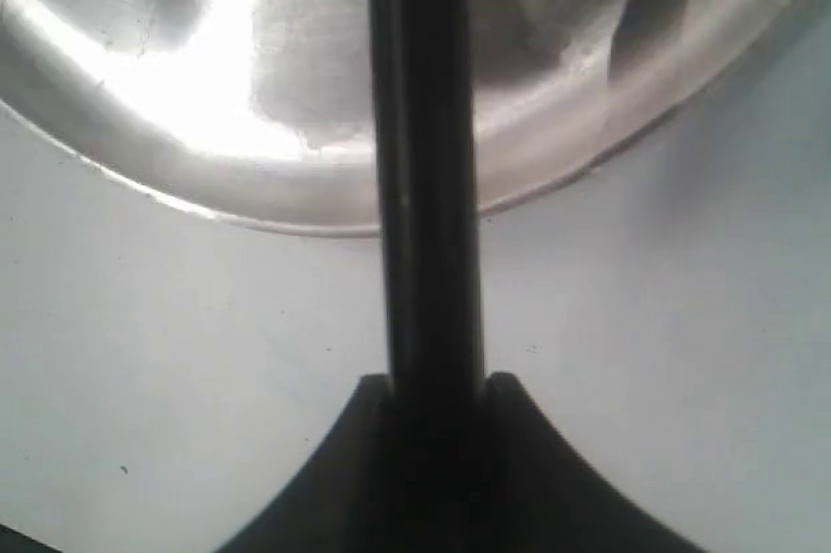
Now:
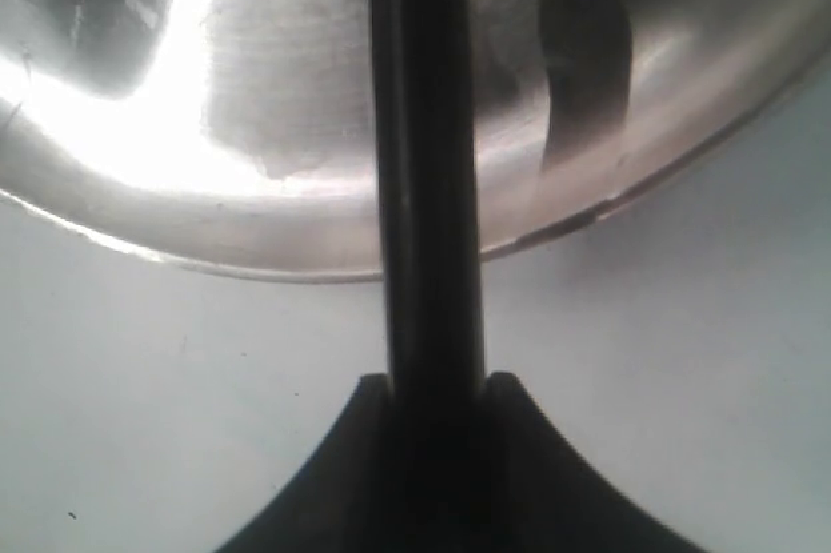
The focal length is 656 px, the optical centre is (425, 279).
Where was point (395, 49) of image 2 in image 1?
moved
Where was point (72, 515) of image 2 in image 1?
[124, 468]
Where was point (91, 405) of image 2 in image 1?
[147, 360]
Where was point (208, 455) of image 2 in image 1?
[251, 408]
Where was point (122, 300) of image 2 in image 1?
[180, 259]
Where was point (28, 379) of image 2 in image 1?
[93, 335]
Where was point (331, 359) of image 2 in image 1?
[365, 313]
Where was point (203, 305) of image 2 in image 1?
[252, 263]
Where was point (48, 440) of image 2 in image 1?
[107, 394]
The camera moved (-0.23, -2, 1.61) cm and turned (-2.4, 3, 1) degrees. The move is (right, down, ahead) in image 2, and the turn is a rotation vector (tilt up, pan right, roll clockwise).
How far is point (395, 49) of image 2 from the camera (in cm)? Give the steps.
Match in image 1: it moved, so can't triangulate
Depth by eye ≈ 9.9 cm
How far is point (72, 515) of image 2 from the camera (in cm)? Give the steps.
Match in image 1: (124, 468)
Lens distortion: small
Without the rotation = (124, 468) rotated by (2.4, -3, -1) degrees = (88, 449)
Disparity in y = 449 − 515 = -66 px
Pixels from centre = 449 − 279 = 170 px
Depth = (focal length × move down − pixels from centre × move ahead) / disparity = (656 × (-2) − 170 × 1.61) / (-66) = (-1312 − 273.7) / (-66) = -1585.7 / (-66) = 24.0 cm
